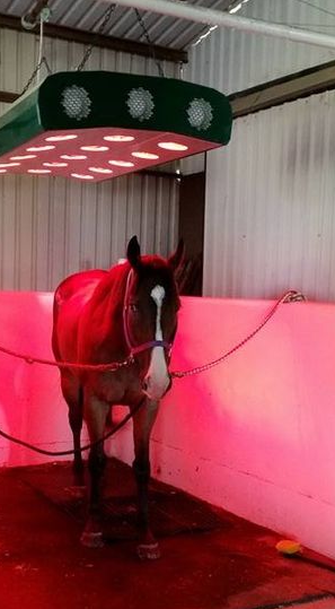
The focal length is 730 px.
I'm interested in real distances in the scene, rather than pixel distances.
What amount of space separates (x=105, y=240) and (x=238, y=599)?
4.41m

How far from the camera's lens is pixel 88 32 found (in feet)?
22.3

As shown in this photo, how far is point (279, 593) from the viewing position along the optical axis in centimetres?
342

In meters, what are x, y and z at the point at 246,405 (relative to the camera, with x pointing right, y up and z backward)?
(0.51, -0.64, -4.62)

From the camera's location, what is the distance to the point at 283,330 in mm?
4349

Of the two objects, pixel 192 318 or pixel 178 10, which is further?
pixel 192 318

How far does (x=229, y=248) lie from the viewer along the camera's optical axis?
6.29 meters

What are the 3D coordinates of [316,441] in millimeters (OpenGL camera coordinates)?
(837, -767, -4053)

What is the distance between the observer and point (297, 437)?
419 cm

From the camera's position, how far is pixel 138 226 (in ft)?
24.0

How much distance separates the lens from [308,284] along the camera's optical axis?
17.6 ft

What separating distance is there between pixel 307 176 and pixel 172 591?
3.21 metres

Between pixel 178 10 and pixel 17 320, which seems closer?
pixel 178 10

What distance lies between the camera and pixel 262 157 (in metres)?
5.90

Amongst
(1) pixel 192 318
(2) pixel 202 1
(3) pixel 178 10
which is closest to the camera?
(3) pixel 178 10

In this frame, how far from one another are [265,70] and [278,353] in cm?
275

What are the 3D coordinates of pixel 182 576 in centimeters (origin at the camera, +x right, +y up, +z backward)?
(7, -137, -361)

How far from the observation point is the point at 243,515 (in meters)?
4.66

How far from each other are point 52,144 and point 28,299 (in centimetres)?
217

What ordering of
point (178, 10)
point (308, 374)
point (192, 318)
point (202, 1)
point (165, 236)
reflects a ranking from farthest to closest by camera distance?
point (165, 236), point (202, 1), point (192, 318), point (308, 374), point (178, 10)

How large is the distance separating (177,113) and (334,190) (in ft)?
6.67

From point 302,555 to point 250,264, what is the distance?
267 cm

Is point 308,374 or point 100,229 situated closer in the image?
point 308,374
